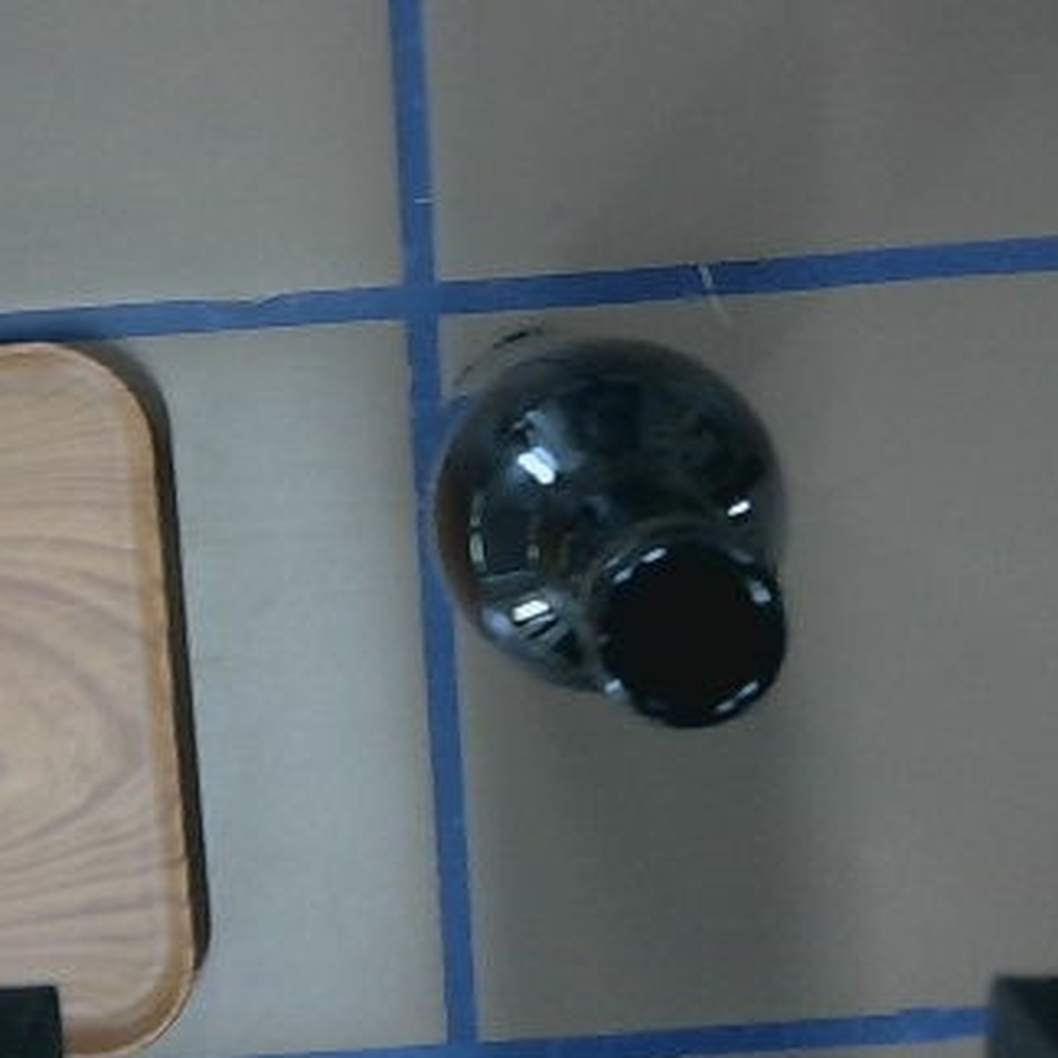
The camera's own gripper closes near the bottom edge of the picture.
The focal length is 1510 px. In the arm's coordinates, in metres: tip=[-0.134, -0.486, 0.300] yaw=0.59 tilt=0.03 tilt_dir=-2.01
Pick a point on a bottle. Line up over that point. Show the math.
Bottle: at (589, 455)
Where the gripper would land: (466, 543)
Gap right in the image ≈ 0.021 m
Gap up in the image ≈ 0.045 m
Image right, in the arm's axes = (cos(yaw), sin(yaw)) = (cos(0.59), sin(0.59)) = (0.831, 0.556)
Image up, in the arm's axes = (-sin(yaw), cos(yaw)) = (-0.556, 0.831)
Move = gap right * image right + gap up * image up = 0.021 * (0.831, 0.556) + 0.045 * (-0.556, 0.831) = (-0.008, 0.049) m
Goal = tip + move = (-0.134, -0.486) + (-0.008, 0.049) = (-0.142, -0.437) m
Length of the move = sqrt((-0.008)^2 + 0.049^2) = 0.050 m
Lined up before moving (within 0.02 m)? 0.050 >= 0.02, so no
